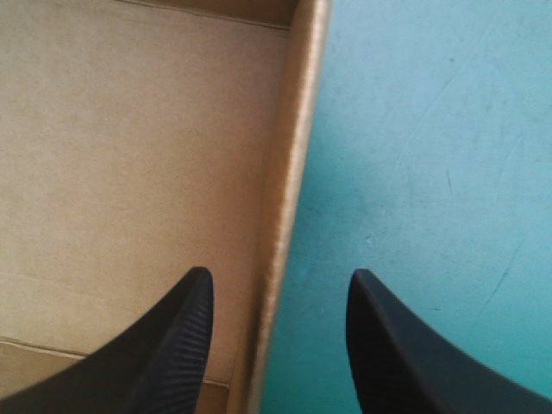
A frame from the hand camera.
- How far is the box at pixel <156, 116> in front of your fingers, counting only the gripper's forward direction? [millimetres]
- Roughly 94 millimetres.
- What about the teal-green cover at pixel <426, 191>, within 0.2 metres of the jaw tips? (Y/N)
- Y
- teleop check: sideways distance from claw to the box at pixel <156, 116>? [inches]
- About 2.2 inches to the left.
